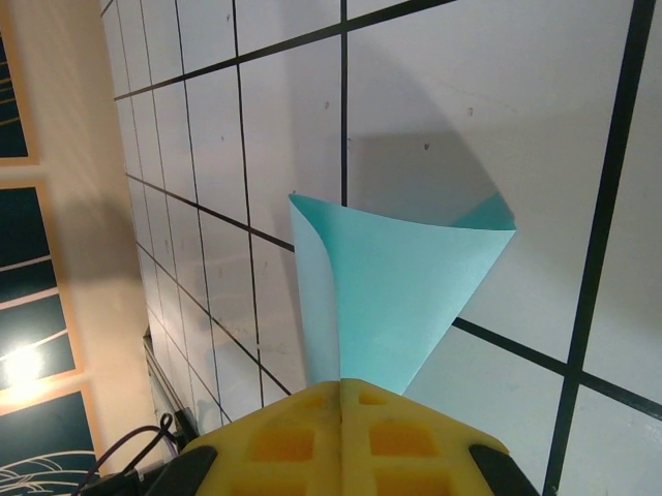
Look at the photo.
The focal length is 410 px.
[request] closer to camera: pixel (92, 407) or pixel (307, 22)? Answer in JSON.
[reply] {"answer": "pixel (307, 22)"}
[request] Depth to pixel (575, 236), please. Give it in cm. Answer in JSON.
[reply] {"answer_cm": 10.2}
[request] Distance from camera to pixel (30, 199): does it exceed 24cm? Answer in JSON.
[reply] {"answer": true}
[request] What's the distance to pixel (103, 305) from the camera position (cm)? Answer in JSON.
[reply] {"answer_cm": 67.6}
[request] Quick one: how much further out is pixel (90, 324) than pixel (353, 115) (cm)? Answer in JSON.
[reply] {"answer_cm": 51.1}
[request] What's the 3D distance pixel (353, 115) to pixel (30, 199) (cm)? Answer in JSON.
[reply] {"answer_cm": 61.4}
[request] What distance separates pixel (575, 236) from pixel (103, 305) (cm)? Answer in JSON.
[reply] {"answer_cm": 72.9}
